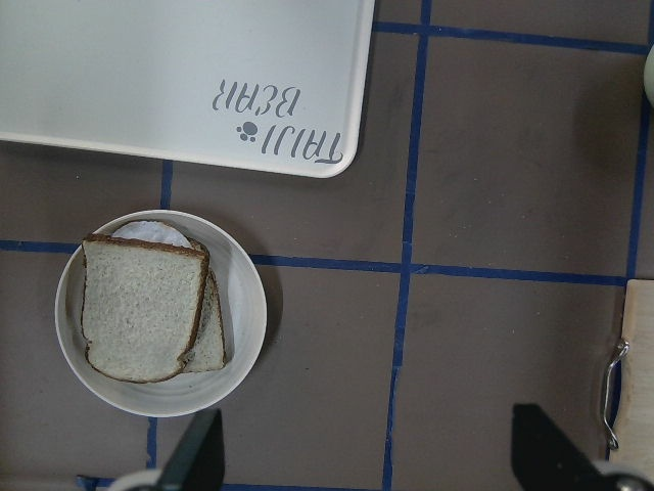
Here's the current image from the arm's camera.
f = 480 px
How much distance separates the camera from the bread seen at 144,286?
17.1 in.
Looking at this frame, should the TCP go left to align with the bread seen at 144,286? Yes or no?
Yes.
